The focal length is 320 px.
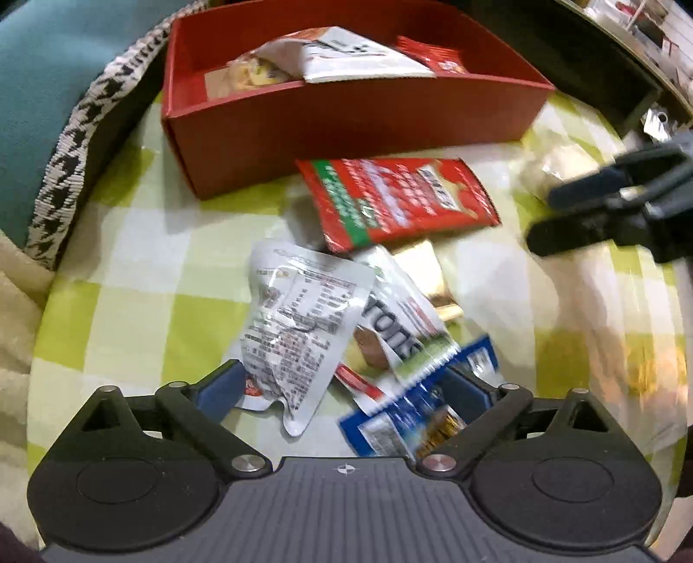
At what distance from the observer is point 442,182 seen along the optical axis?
0.196m

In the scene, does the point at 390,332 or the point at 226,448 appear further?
the point at 390,332

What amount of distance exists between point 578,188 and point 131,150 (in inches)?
12.53

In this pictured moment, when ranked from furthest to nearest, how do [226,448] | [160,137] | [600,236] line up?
[160,137]
[600,236]
[226,448]

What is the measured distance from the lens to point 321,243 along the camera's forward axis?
7.17 inches

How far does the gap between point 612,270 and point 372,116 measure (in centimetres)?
24.0

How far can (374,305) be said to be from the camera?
155 mm

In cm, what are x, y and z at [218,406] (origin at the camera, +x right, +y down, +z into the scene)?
(-4.7, 4.3, 10.8)

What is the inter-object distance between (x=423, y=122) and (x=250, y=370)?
189 mm

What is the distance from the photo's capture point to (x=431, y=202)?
182 millimetres

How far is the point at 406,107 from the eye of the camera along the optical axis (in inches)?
6.94

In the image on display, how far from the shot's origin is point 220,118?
137mm

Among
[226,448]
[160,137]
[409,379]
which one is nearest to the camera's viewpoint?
[226,448]

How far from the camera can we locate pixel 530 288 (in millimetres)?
195

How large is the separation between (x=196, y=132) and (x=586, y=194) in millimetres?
228

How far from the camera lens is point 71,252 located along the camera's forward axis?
0.157 m

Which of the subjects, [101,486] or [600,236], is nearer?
[101,486]

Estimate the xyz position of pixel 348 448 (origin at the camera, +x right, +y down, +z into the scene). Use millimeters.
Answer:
(1, 79, 149)

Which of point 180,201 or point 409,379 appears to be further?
point 180,201

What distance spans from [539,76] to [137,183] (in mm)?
329

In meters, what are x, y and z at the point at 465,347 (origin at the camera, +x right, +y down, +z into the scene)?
(0.065, 0.030, 0.164)

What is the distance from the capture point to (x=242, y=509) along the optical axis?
45mm

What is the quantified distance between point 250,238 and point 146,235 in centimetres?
7.1
